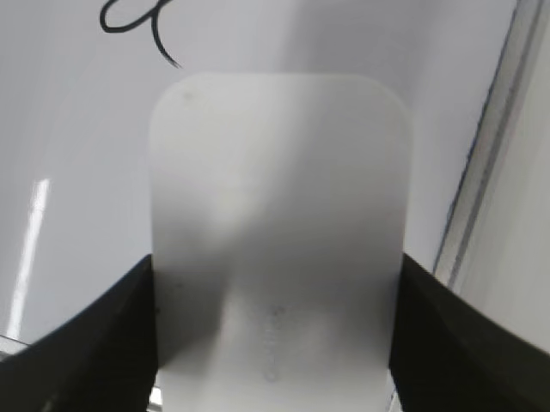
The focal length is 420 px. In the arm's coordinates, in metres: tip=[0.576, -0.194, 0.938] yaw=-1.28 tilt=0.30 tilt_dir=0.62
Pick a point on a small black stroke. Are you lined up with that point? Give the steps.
Small black stroke: pixel (153, 13)
Where the gripper would land: (272, 278)
Error right in the picture ~ -0.087 m
Error up in the picture ~ 0.114 m
Picture right, in the arm's axes = (cos(yaw), sin(yaw)) = (cos(-1.28), sin(-1.28)) = (0.287, -0.958)
Picture up, in the arm's axes = (-sin(yaw), cos(yaw)) = (0.958, 0.287)
Move = error right * picture right + error up * picture up = -0.087 * (0.287, -0.958) + 0.114 * (0.958, 0.287) = (0.084, 0.116) m
New position = tip + move = (0.576, -0.194) + (0.084, 0.116) = (0.660, -0.078) m
Length of the move = sqrt(0.084**2 + 0.116**2) = 0.143 m
Lined up (within 0.02 m)? 0.143 >= 0.02, so no
